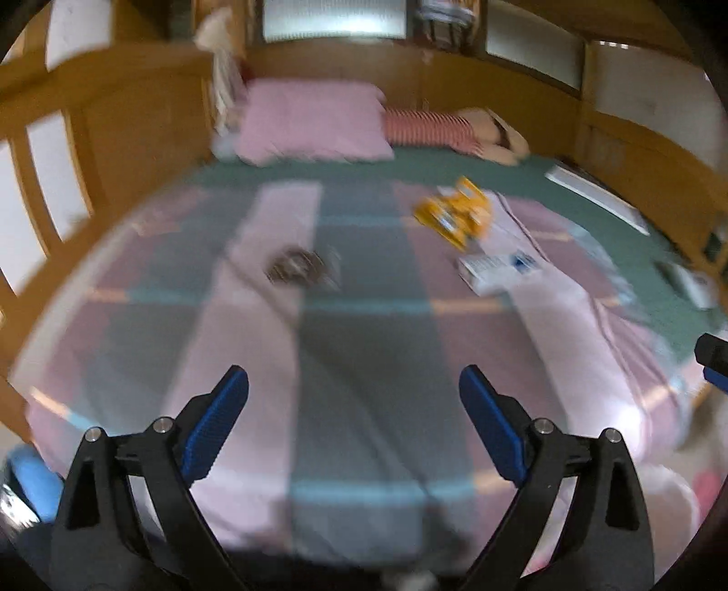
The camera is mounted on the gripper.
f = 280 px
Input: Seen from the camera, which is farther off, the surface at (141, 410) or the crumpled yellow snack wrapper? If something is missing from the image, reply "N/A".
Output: crumpled yellow snack wrapper
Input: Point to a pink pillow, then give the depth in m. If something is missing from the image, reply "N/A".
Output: (314, 118), 0.753 meters
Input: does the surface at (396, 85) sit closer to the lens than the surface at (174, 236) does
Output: no
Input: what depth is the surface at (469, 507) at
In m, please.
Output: 0.158
